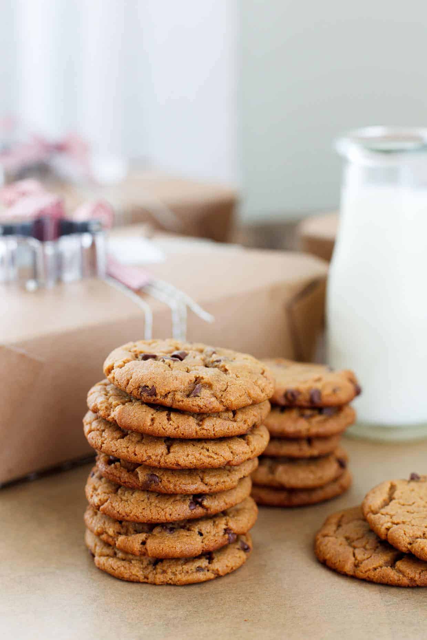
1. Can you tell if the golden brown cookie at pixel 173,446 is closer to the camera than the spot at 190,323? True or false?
True.
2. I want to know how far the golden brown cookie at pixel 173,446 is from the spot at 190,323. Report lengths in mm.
149 mm.
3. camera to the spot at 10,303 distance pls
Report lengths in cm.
60.5 cm.
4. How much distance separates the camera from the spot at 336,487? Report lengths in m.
0.584 m.
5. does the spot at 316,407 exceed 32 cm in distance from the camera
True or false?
True.
